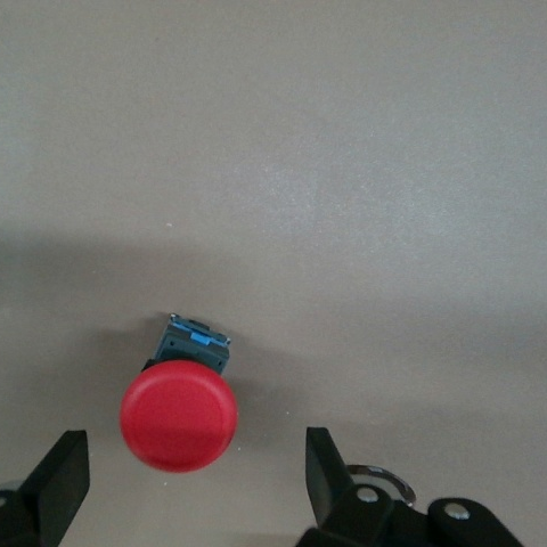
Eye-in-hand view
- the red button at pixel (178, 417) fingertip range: 1.5 cm
